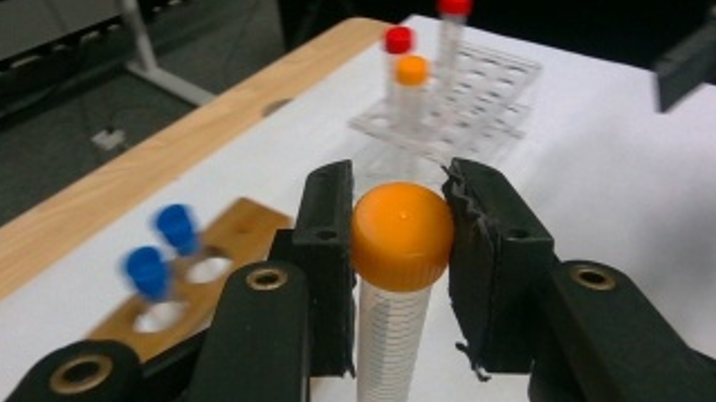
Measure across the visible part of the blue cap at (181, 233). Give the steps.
Actual size: about 2.3 cm
Edges: (165, 207), (193, 253)
Size in pixels = sqrt((193 - 165)^2 + (253 - 207)^2) = 54 px
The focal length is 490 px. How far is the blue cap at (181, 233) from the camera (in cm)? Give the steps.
Distance = focal length * actual size / size in pixels = 490 * 2.3 / 54 = 20.9 cm
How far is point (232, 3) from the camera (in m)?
2.37
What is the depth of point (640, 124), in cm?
44.8
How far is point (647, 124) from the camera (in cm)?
44.8
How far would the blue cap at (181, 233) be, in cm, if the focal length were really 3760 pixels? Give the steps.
Distance = focal length * actual size / size in pixels = 3760 * 2.3 / 54 = 160.1 cm
